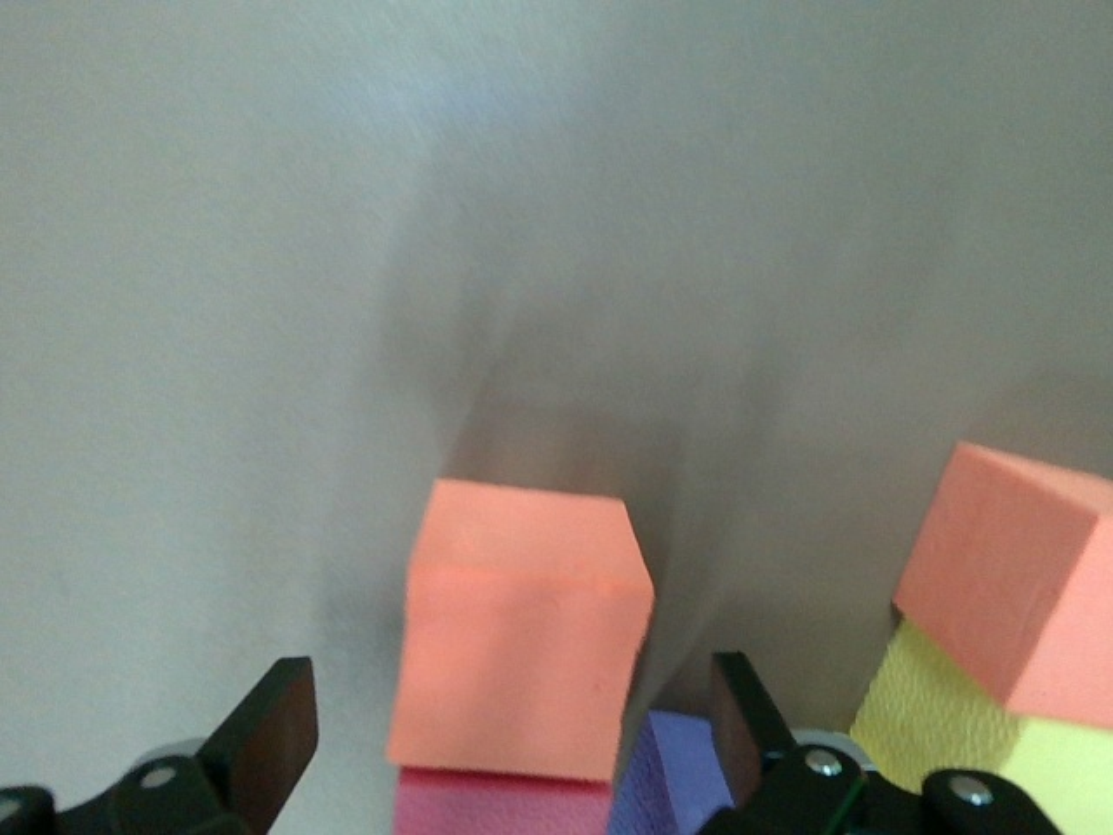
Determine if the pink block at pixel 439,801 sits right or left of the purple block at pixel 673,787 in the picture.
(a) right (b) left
(b)
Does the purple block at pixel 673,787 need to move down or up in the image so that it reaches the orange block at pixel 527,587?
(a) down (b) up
(b)
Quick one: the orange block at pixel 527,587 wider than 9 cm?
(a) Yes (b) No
(b)
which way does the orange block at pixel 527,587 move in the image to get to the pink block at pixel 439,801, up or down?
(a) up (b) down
(b)
